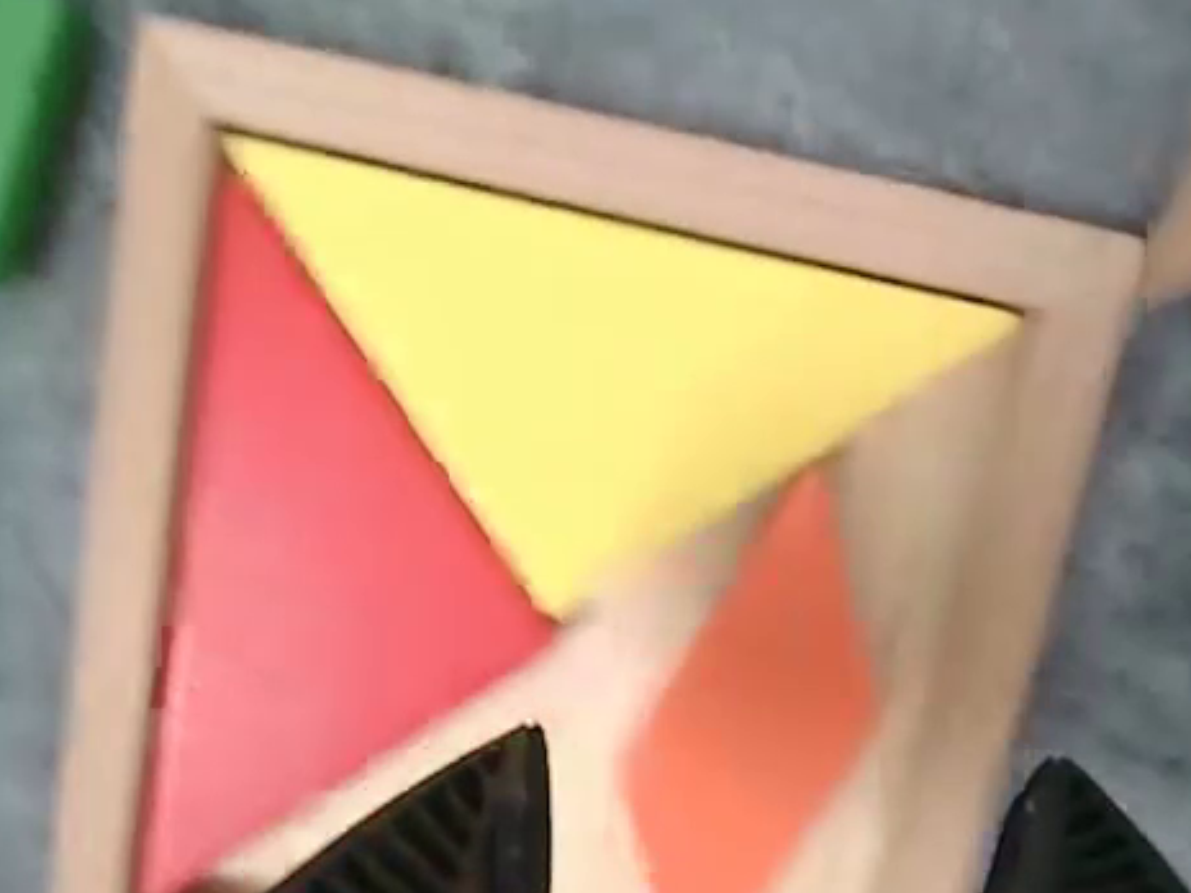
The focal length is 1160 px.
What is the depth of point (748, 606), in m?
0.15
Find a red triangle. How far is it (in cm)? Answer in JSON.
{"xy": [319, 560], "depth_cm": 15.3}
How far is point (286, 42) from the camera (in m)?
0.15
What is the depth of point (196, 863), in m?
0.16
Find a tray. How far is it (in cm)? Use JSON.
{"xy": [1030, 614], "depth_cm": 15.1}
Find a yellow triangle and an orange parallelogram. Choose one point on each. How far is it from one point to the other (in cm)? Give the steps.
Yellow triangle: pixel (591, 355), depth ≈ 14.7 cm
Orange parallelogram: pixel (748, 724), depth ≈ 15.7 cm
Gap in the image plane ≈ 5.2 cm
Depth gap = 15.7 - 14.7 = 1.0 cm
Total distance = sqrt(gap in the image plane^2 + depth gap^2) = sqrt(5.2^2 + 1.0^2) = 5.3 cm
